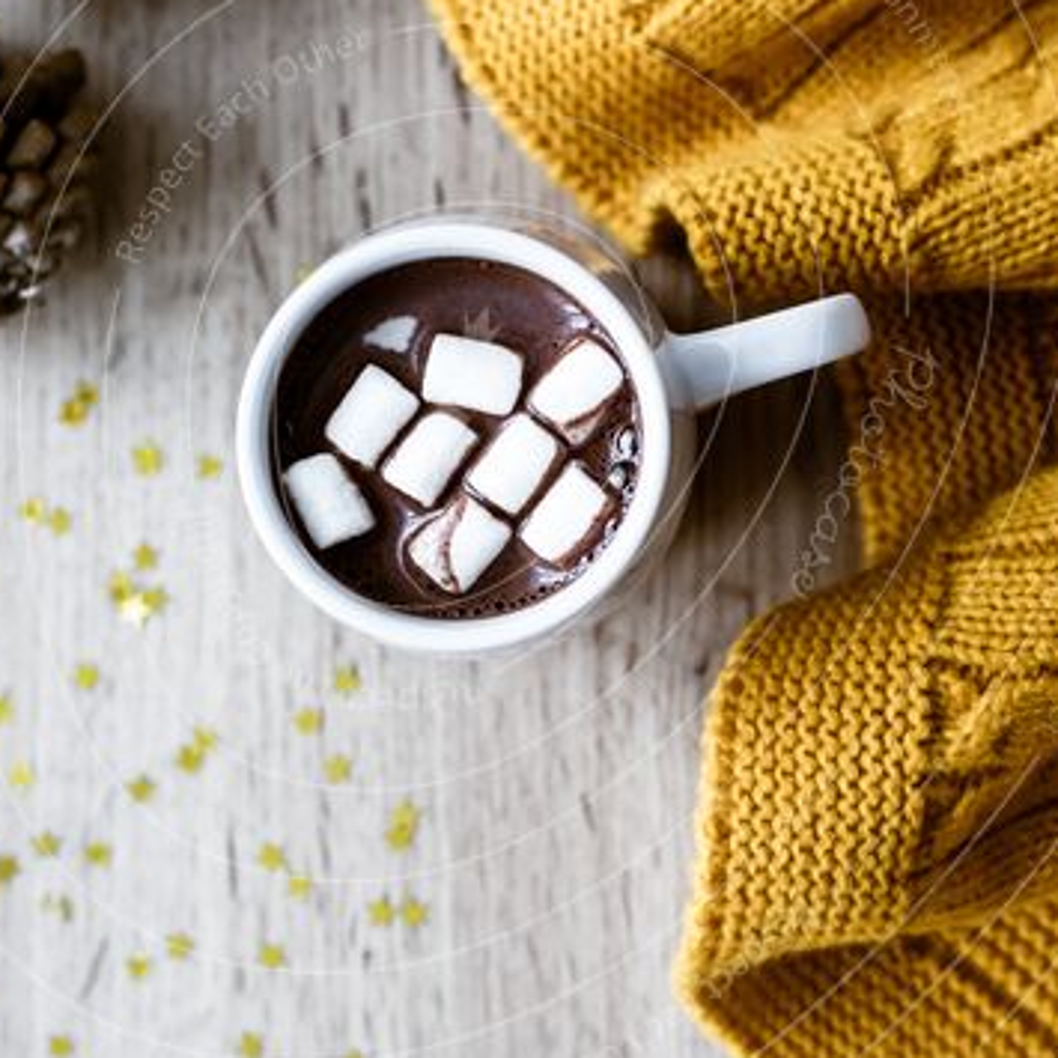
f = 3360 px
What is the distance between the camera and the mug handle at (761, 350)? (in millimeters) Roughly 671 mm.
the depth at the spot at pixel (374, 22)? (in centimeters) Roughly 75 cm.
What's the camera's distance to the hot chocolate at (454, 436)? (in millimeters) Roughly 674 mm.
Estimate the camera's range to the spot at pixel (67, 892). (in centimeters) Roughly 74 cm.
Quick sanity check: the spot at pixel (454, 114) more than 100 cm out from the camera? No.
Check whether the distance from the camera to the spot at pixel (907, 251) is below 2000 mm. Yes.
